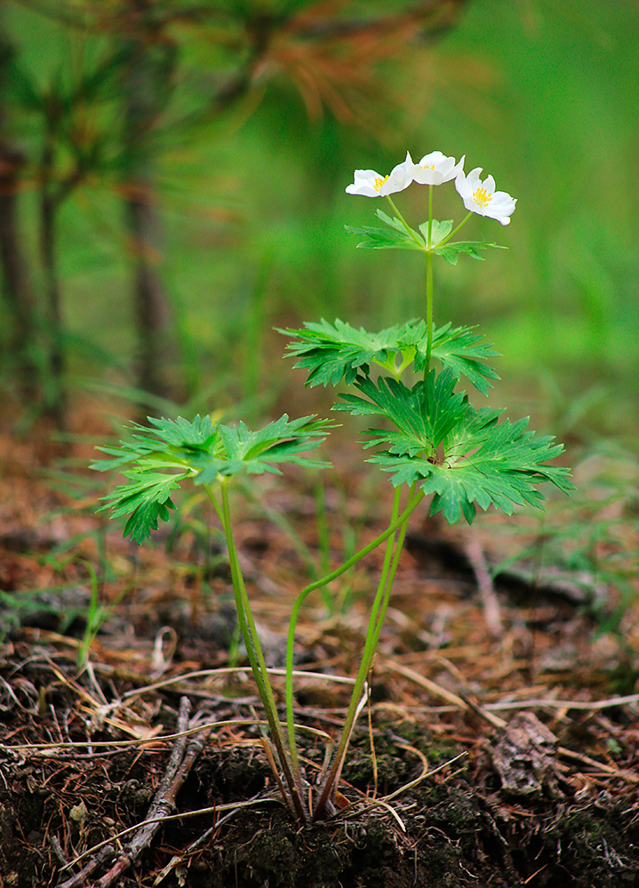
Is it the white flower seen at (484, 196) or the green stem seen at (259, 656) that's larger? the green stem
How long is the green leaf seen at (198, 460) at its longest point? 8.7 centimetres
Need to know how long the flower cluster seen at (438, 176) is before moving on. 5.8 centimetres
